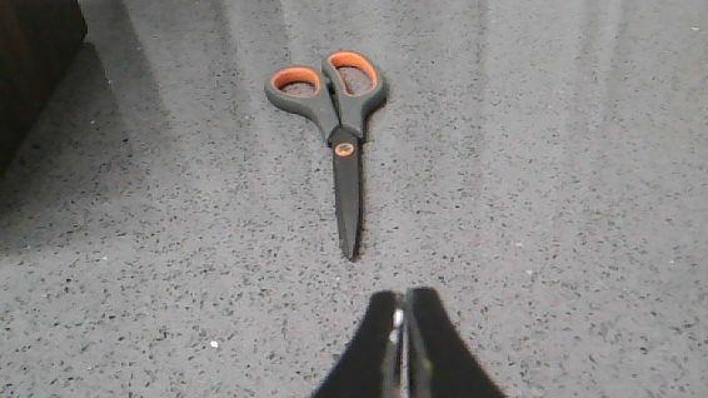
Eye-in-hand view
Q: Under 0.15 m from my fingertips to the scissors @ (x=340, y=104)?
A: No
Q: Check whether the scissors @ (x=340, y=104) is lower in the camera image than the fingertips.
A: No
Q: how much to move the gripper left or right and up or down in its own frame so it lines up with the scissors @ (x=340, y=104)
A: Left 0.037 m, down 0.028 m
